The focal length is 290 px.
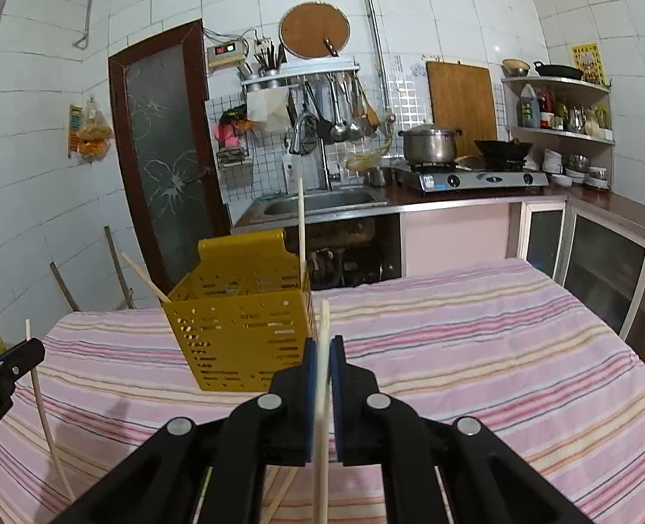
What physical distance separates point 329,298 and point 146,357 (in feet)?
1.011

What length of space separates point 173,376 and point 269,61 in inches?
58.34

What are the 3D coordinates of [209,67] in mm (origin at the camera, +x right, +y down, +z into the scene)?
(-610, -1057, 1245)

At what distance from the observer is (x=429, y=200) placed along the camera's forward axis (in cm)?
104.6

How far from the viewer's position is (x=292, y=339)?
283 mm

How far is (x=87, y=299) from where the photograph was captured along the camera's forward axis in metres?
1.293

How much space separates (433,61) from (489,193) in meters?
0.872

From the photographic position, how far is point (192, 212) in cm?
158.7

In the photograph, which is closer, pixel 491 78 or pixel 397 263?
pixel 397 263

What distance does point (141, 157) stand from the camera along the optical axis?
1.429 meters

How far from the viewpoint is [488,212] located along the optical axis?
3.638ft

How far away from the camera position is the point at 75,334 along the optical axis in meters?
0.426

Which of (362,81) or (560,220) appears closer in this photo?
(560,220)

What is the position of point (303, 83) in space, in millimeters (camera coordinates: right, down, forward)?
(-92, -898, 1278)

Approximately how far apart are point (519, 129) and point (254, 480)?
2037mm

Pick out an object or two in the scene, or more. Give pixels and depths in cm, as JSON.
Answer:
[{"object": "lidded steel pot", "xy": [430, 144], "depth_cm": 110.1}, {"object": "wooden board", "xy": [461, 103], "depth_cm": 136.9}, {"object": "gas stove", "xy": [473, 177], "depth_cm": 106.3}, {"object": "black wok", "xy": [504, 147], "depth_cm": 110.7}]

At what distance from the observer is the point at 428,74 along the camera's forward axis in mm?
1310

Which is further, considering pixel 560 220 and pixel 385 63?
pixel 385 63
